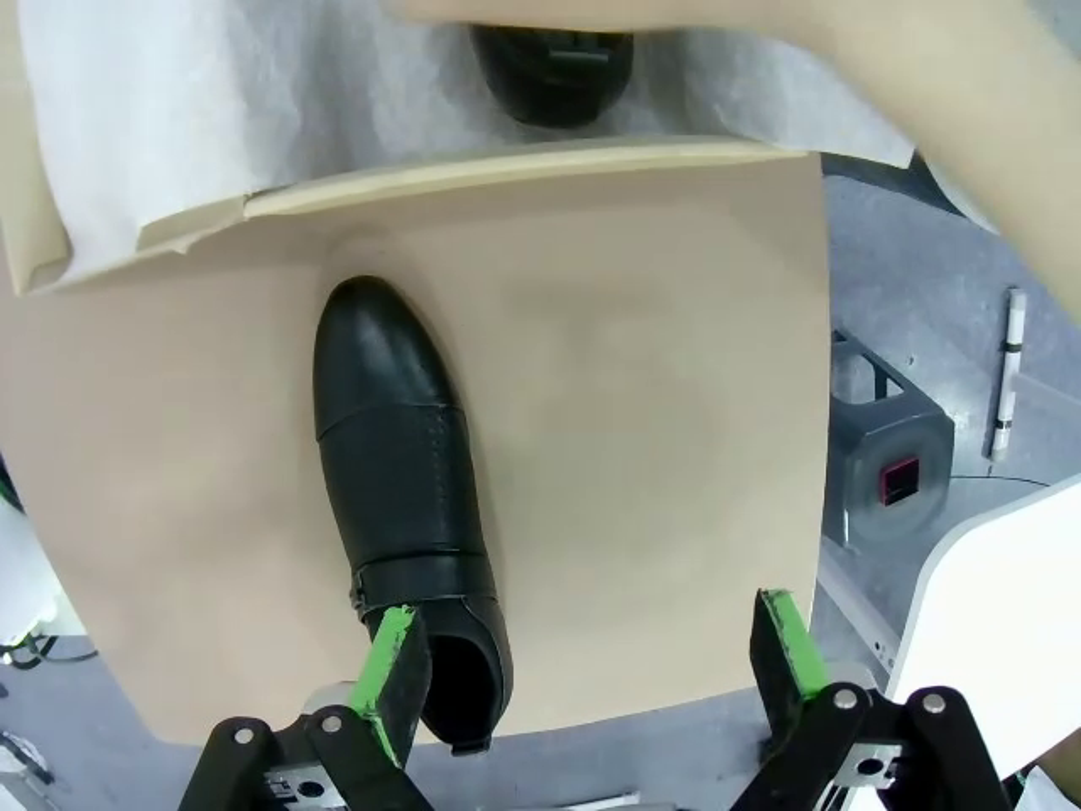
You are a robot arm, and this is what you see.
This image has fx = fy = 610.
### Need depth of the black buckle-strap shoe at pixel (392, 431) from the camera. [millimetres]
300 millimeters

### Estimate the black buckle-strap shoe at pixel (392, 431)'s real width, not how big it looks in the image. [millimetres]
76 millimeters

